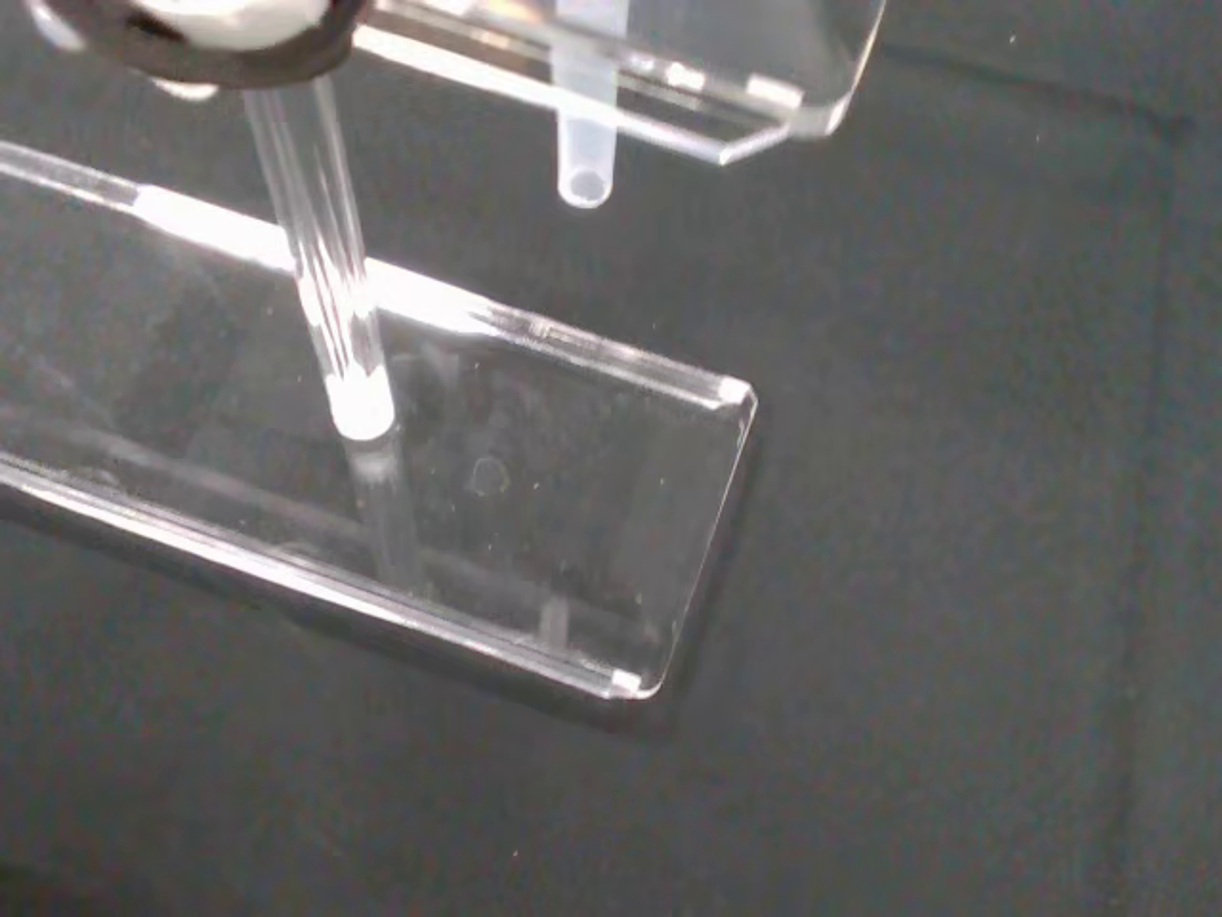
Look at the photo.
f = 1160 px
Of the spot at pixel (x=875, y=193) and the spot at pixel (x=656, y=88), the spot at pixel (x=656, y=88) is higher.
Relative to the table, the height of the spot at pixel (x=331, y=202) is 0.096 m.
